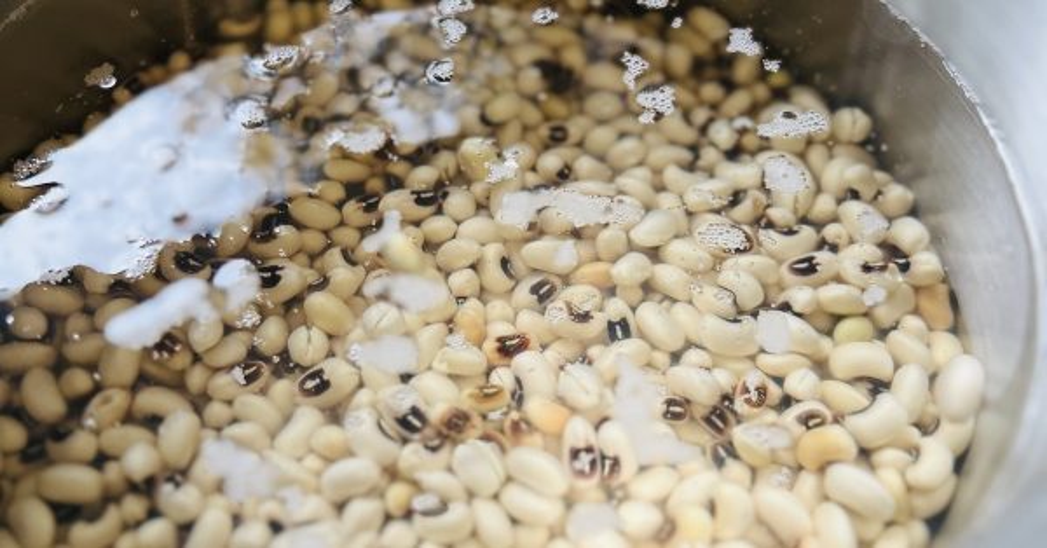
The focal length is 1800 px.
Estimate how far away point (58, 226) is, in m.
0.311
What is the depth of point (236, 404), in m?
0.290
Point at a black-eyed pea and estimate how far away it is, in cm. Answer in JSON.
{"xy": [878, 421], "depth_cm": 28.3}
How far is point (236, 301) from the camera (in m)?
0.302
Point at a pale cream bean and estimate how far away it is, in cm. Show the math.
Position in the image: (960, 388)
Endpoints: (950, 419), (969, 355)
Size in pixels = sqrt((969 - 950)^2 + (419 - 355)^2) = 67 px
Actual size: about 1.1 cm
Distance from the camera = focal length * actual size / size in pixels = 1800 * 1.1 / 67 = 29.6 cm
